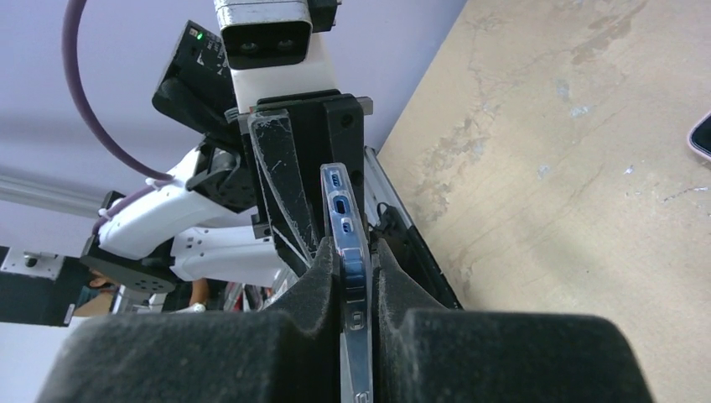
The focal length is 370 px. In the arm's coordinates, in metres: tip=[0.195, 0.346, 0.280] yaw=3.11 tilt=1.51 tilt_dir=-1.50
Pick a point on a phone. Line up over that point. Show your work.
Phone: pixel (344, 222)
Spot straight below the gripper: (669, 326)
Gap right in the picture ≈ 0.010 m (as if seen from straight overhead; perspective puts the point's pixel left of the landing spot)
Gap up in the picture ≈ 0.001 m
Picture right, in the arm's axes = (cos(yaw), sin(yaw)) = (cos(3.11), sin(3.11)) = (-1.000, 0.032)
Picture up, in the arm's axes = (-sin(yaw), cos(yaw)) = (-0.032, -1.000)
Move = gap right × picture right + gap up × picture up = 0.010 × (-1.000, 0.032) + 0.001 × (-0.032, -1.000) = (-0.010, -0.001) m
Target = tip + move = (0.195, 0.346) + (-0.010, -0.001) = (0.185, 0.345) m
Distance to move = √((-0.010)² + (-0.001)²) = 0.010 m
Lined up before the move (within 0.02 m)? 0.010 < 0.02, so yes
